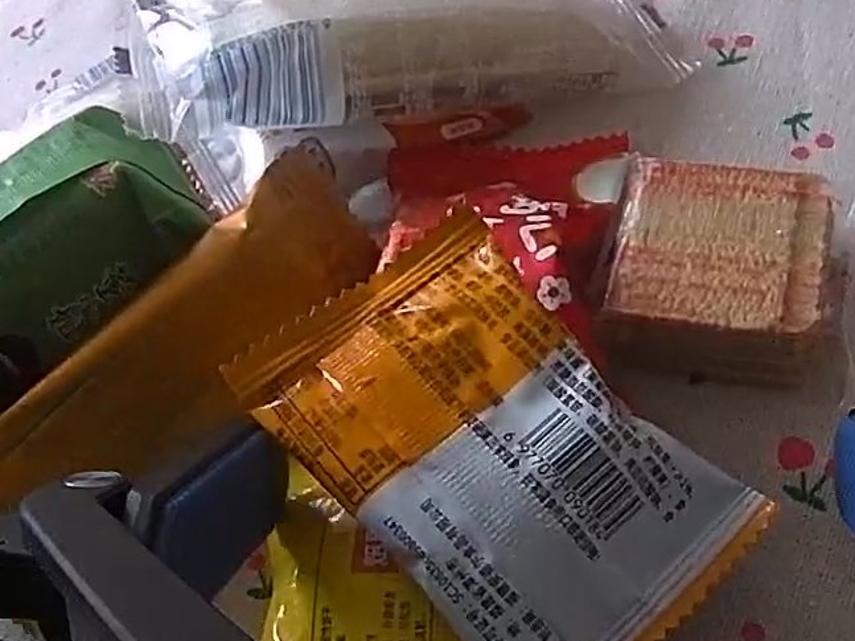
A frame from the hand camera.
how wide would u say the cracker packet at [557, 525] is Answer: 4.0 centimeters
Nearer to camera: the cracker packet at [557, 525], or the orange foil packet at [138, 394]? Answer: the cracker packet
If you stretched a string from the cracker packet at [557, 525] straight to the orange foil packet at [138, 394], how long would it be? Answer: 8.0 centimeters
